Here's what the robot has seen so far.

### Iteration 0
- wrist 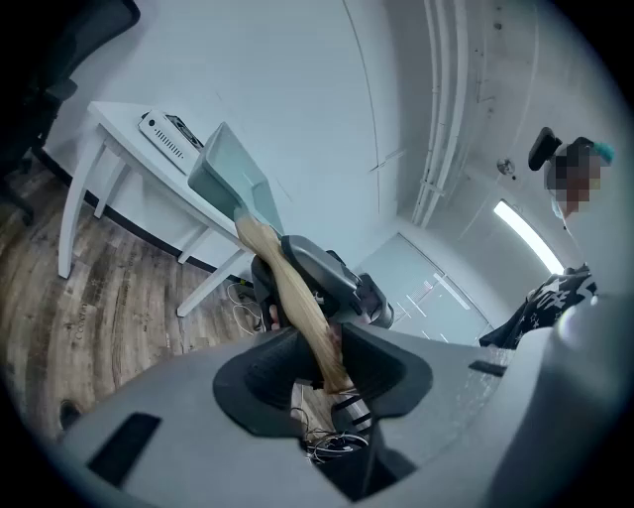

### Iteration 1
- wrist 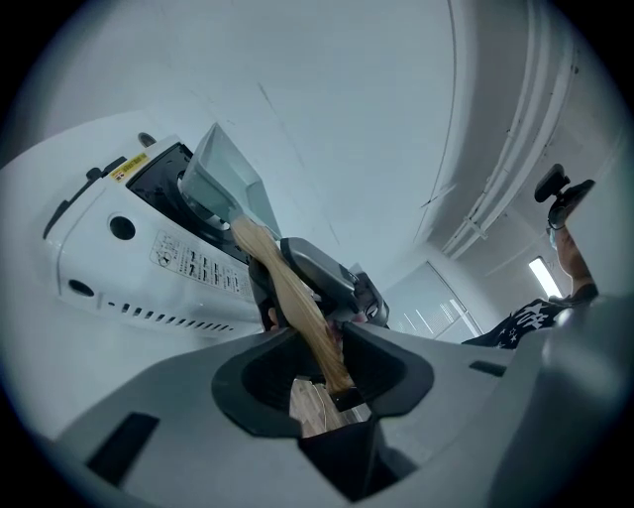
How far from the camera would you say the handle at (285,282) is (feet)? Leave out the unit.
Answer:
0.3
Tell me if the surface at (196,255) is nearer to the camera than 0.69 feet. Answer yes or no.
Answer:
yes
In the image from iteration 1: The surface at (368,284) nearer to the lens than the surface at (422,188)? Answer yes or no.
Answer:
yes
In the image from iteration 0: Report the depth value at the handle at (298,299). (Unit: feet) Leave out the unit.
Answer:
0.3
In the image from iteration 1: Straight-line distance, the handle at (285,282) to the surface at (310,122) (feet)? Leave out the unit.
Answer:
2.0
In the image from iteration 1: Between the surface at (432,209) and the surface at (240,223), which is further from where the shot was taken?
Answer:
surface at (432,209)
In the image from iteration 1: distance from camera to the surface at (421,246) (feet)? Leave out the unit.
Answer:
8.4
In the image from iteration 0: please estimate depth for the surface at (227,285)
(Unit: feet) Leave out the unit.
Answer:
4.8
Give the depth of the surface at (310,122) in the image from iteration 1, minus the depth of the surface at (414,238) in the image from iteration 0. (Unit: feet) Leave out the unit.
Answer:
-6.7
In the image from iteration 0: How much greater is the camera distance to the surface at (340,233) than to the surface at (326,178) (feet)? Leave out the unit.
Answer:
2.4
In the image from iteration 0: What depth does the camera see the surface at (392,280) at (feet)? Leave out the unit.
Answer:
7.9
